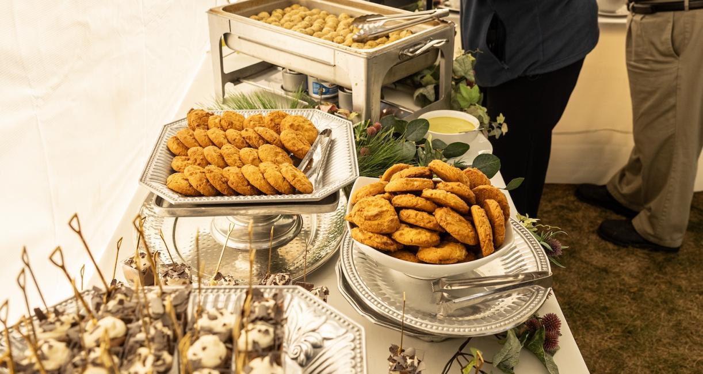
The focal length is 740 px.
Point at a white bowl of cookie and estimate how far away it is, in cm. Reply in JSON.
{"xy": [429, 221], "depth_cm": 122.3}
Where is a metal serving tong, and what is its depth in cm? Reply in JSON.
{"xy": [488, 289], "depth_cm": 128.5}
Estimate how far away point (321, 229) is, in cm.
152.1
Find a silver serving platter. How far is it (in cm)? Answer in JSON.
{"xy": [329, 164], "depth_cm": 148.5}
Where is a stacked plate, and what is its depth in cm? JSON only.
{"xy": [420, 305], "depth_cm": 126.1}
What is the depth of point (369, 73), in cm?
174.0
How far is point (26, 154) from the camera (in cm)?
130.4
